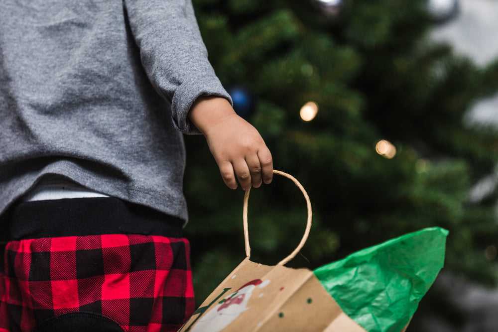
Quick one: depth of the sleeve cuff seen at (189, 98), in inches?
24.4 inches
In this image, is the sleeve cuff seen at (189, 98) narrower than 1 inch? Reply YES or NO.
NO
how long the blue ornament seen at (242, 100) in real life
Give it in inches.
2.1 inches
